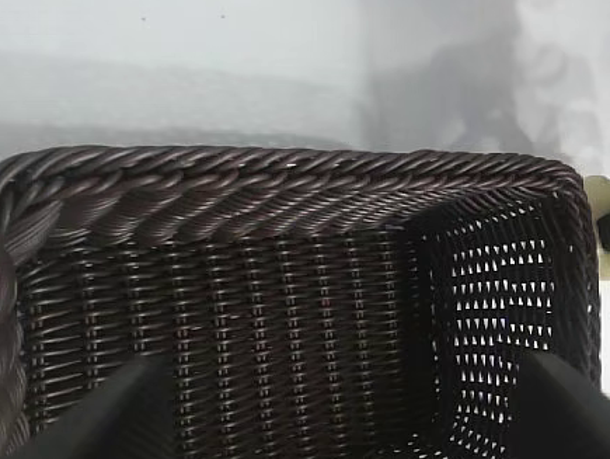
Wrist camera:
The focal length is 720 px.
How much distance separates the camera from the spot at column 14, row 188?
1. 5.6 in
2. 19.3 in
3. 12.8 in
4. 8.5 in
4.
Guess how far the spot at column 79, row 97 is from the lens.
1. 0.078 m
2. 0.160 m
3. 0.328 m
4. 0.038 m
3.
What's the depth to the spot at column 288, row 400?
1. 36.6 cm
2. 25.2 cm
1.
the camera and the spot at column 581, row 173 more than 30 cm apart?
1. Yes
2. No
1.
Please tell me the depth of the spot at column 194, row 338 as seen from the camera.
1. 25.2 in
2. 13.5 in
2.
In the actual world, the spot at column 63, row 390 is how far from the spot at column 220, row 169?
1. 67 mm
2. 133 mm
2.
